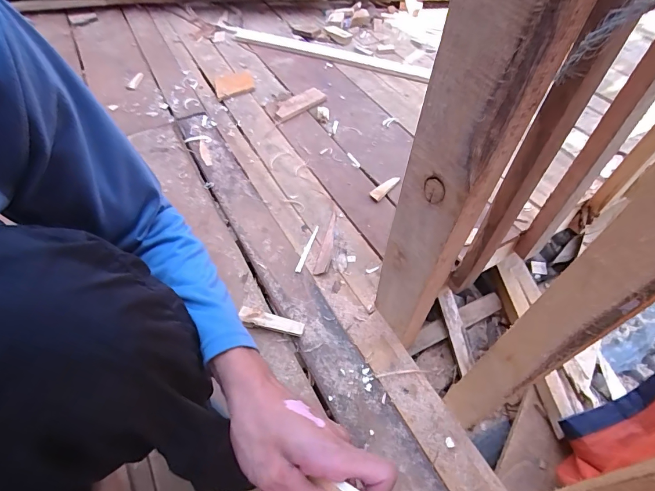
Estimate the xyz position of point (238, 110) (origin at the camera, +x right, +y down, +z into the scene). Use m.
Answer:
(-0.264, -0.402, 1.125)

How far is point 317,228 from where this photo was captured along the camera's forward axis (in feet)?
2.718

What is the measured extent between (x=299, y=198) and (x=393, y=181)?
231 millimetres

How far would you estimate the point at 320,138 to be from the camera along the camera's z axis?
1039 mm

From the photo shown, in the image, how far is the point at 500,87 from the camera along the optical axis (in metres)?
0.295

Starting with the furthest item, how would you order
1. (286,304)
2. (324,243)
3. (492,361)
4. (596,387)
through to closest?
(596,387) > (324,243) > (286,304) > (492,361)

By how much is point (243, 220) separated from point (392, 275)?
39.6 centimetres

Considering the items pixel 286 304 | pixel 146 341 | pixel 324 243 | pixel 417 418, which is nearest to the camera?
pixel 146 341

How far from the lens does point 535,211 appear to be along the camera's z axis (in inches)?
33.47

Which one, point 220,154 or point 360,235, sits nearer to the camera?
point 360,235

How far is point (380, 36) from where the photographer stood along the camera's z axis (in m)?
1.460

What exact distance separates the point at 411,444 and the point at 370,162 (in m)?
0.652

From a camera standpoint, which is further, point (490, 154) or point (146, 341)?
point (490, 154)

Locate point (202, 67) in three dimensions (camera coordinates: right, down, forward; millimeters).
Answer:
(-434, -618, 1312)

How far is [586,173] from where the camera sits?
2.176ft

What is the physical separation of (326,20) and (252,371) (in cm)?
155.7

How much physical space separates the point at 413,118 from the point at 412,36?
0.625m

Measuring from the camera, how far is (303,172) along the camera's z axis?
0.955 metres

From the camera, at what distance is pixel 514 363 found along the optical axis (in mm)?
403

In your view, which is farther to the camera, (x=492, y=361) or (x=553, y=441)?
(x=553, y=441)

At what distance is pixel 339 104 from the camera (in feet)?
3.784

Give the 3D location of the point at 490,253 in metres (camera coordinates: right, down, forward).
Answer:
(0.309, 0.015, 0.716)

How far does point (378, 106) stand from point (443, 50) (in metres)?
0.862
